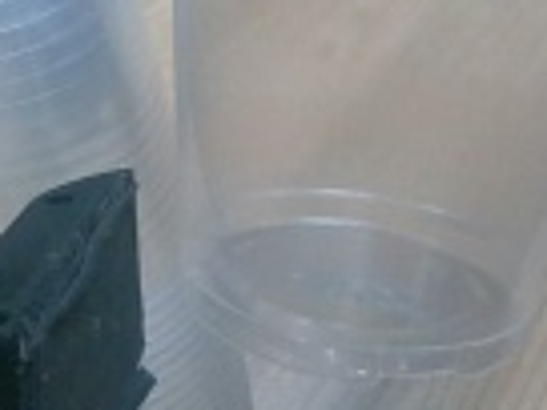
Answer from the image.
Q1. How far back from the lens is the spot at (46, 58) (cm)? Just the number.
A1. 16.0

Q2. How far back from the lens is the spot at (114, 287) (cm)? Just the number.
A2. 9.5

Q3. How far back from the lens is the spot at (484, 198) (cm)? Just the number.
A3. 11.7

